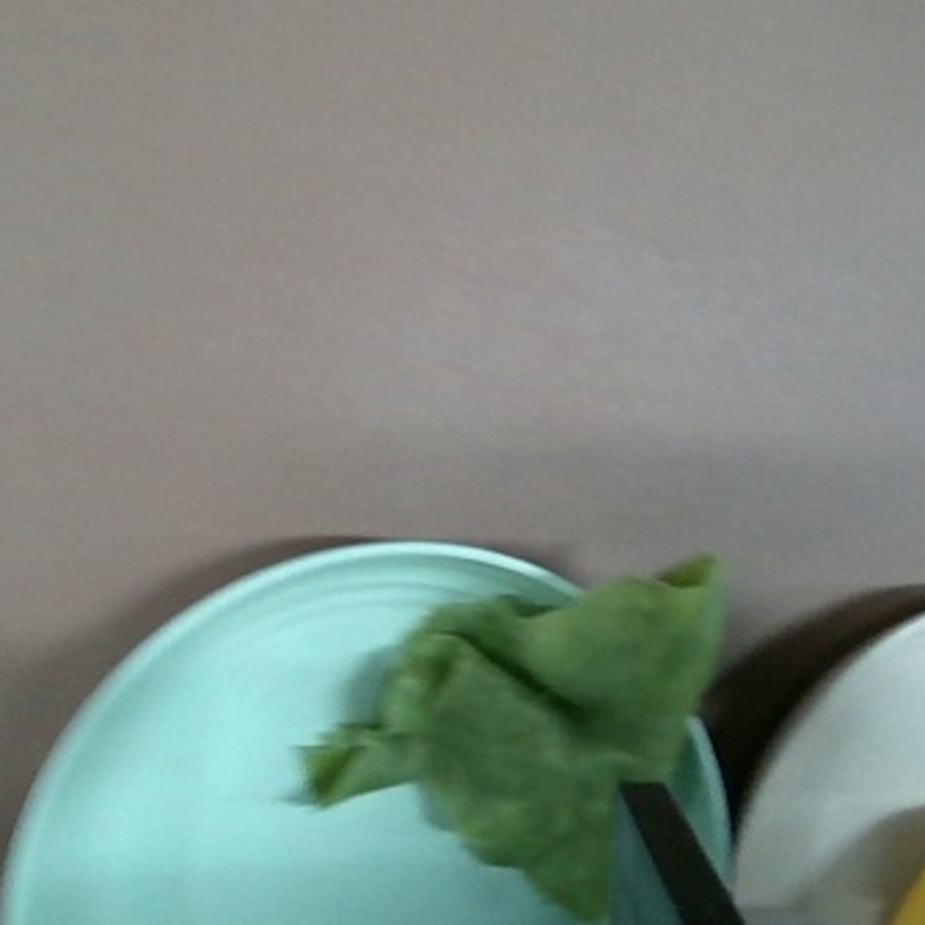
In this photo, the way the green lettuce at (518, 706) must go, left or right, to reach the mint green plate at (202, 923) is left.
Gripper direction (vertical, image) to get away from the mint green plate at (202, 923): up.
the on-screen vertical direction for getting the mint green plate at (202, 923) to the green lettuce at (518, 706) is up
